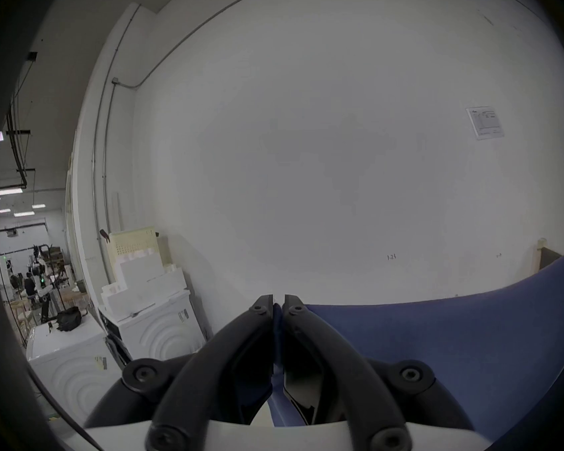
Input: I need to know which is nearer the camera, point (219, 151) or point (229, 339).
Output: Going with point (229, 339).
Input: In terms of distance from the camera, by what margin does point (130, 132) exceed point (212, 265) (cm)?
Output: Close to 34.2cm.
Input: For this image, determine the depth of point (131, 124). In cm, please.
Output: Around 152.5cm.
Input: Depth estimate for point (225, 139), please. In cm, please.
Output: 100.2cm from the camera.
